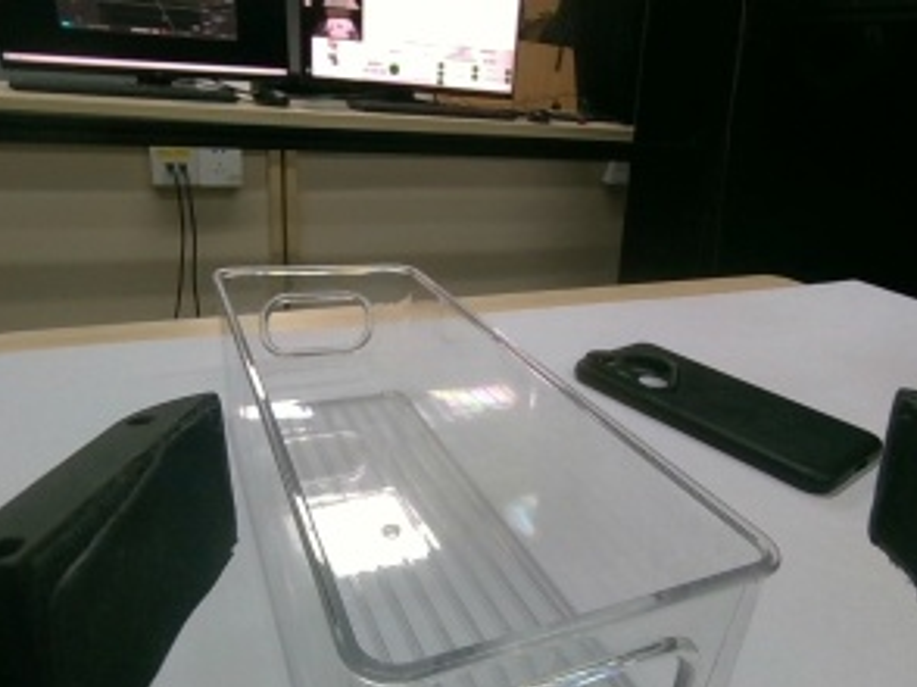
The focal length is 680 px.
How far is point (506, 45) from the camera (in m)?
1.996
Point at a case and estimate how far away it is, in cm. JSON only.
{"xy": [513, 573], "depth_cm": 25.1}
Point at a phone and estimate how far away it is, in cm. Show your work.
Pixel: (796, 444)
Endpoints: (584, 358), (861, 471)
Size in the image = √((861 − 584)² + (471 − 358)²) = 299 px
Actual size ≈ 16.4 cm
Depth = focal length × actual size / size in the image = 680 × 16.4 / 299 = 37.3 cm
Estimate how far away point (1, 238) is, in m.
1.247
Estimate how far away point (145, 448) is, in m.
0.074
